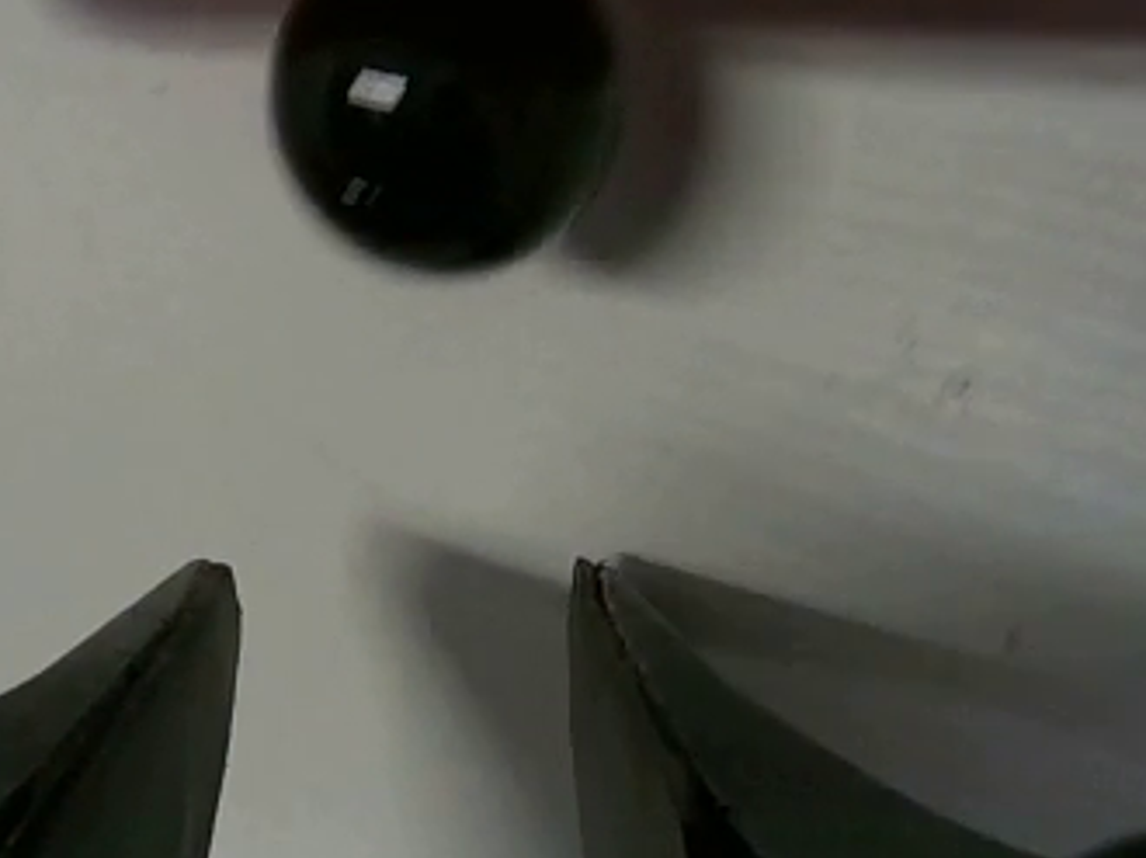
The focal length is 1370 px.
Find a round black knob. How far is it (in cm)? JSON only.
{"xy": [442, 112], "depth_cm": 10.6}
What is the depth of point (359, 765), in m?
0.181
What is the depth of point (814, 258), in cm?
12.4
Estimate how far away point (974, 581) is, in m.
0.122
